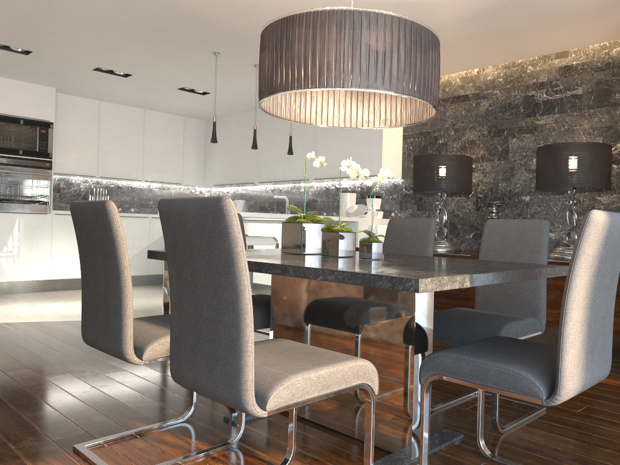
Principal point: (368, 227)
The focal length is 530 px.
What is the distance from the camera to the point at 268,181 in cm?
721

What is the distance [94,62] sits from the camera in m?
5.43

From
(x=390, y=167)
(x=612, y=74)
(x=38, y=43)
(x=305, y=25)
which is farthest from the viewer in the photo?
(x=390, y=167)

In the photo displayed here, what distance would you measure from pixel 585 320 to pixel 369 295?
2.91 feet

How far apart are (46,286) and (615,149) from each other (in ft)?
21.4

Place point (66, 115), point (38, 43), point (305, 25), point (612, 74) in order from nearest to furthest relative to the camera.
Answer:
1. point (305, 25)
2. point (612, 74)
3. point (38, 43)
4. point (66, 115)

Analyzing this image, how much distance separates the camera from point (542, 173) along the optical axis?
4.39 m

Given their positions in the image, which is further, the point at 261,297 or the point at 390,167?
the point at 390,167

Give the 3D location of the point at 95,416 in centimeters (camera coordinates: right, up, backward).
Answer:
(-124, -86, -242)

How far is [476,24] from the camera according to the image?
4.14 metres

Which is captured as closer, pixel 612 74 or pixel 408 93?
pixel 408 93

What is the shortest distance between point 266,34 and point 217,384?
1.43m

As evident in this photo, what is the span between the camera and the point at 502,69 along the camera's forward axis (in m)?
5.29

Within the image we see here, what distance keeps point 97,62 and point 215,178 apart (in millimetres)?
2857

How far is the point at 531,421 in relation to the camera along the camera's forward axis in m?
2.52

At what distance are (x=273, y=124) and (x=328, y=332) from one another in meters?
5.26

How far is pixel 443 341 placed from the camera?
249 centimetres

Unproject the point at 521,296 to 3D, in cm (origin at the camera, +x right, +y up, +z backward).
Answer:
(78, -36, -274)

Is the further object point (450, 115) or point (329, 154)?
point (329, 154)

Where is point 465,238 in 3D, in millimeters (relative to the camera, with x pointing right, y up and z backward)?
(1005, -121, -5533)

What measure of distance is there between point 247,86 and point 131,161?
2424 mm

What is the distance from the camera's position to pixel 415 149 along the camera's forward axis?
600 centimetres

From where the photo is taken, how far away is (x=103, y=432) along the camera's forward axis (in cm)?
225
